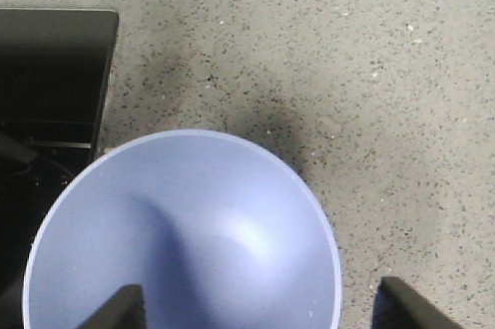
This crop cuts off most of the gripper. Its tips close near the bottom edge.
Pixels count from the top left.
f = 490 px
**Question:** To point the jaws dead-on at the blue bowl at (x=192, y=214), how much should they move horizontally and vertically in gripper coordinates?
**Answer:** The sideways and vertical offset from the gripper's axis to the blue bowl at (x=192, y=214) is 39 mm to the left and 44 mm down.

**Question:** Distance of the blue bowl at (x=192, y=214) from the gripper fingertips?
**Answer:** The gap between the jaw tips and the blue bowl is about 168 mm.

